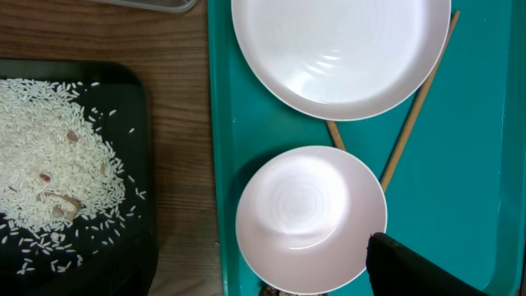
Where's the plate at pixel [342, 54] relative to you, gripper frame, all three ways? right: 71mm, up: 43mm, forward: 181mm
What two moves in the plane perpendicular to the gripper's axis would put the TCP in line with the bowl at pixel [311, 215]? right: 44mm, down: 93mm
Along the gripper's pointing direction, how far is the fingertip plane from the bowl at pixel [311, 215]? about 125mm
